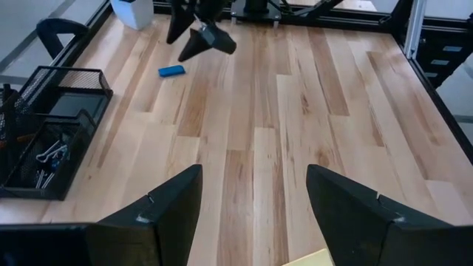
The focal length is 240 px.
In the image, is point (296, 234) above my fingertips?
Nope.

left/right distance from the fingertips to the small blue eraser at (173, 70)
Best guess: 14.1 cm to the left.

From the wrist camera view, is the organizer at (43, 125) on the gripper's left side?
Yep

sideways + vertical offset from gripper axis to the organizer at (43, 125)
Move 28.5 cm to the left and 4.6 cm down.

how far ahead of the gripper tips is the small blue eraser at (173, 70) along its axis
Approximately 39.5 cm.

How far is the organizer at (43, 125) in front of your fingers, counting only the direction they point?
22.0 cm along the approach axis.

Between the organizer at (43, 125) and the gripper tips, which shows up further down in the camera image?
The gripper tips are further down in the camera image.

